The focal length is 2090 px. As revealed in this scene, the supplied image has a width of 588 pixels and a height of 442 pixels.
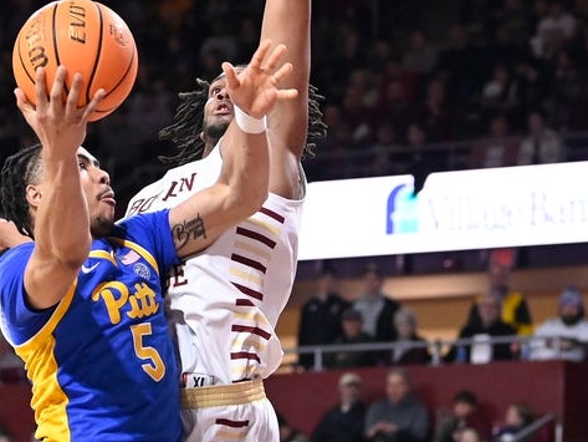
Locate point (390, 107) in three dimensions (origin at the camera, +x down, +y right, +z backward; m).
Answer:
(-1.01, 0.86, -18.58)

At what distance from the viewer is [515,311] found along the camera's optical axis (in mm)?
15346

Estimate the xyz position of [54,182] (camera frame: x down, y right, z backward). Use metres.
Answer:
(-0.09, -0.54, -4.68)

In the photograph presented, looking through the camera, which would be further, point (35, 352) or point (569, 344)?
point (569, 344)

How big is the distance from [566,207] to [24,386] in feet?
14.8

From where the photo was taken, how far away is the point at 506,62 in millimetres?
18426

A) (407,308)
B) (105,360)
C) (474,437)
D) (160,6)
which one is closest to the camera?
(105,360)

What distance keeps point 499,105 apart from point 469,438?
15.7 ft

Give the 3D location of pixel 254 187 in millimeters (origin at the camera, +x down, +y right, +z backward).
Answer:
(-81, -97, -5061)

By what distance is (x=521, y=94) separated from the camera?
58.6 ft

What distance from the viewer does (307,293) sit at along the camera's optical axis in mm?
17712

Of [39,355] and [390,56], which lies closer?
[39,355]

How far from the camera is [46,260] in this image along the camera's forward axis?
4.88m

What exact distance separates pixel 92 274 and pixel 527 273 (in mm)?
12319

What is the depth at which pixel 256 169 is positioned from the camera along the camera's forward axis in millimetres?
5025

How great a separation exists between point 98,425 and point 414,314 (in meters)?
11.9

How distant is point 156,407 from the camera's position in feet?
17.0

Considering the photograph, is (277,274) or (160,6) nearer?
(277,274)

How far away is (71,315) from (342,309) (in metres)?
10.9

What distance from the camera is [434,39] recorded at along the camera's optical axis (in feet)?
69.0

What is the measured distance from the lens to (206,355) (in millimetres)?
5382

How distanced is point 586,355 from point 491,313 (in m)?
0.88

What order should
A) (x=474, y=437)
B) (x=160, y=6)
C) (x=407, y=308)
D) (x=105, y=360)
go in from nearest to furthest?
(x=105, y=360) < (x=474, y=437) < (x=407, y=308) < (x=160, y=6)
